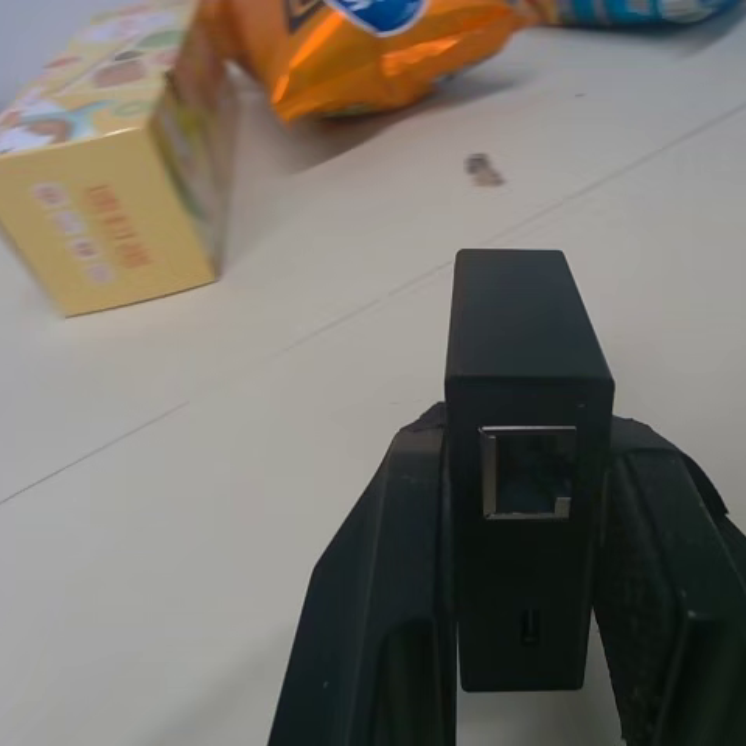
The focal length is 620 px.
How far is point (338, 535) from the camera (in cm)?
6.8
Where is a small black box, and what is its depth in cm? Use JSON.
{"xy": [530, 389], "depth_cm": 7.0}
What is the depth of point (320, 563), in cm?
6.5
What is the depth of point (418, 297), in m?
0.206
